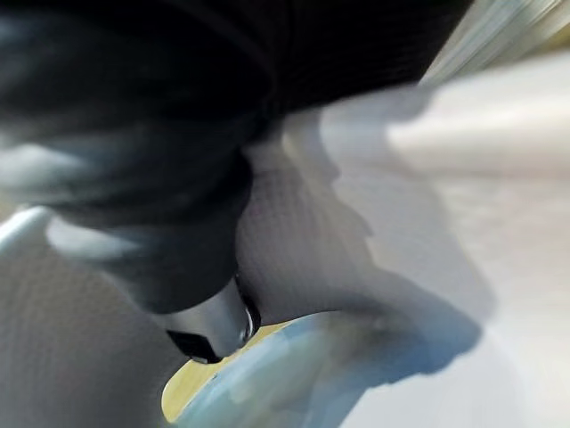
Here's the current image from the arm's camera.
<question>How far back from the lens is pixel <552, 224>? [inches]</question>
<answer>1.6 inches</answer>
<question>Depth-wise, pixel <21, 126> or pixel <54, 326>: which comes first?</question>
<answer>Pixel <21, 126></answer>
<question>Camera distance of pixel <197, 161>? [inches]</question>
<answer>1.8 inches</answer>
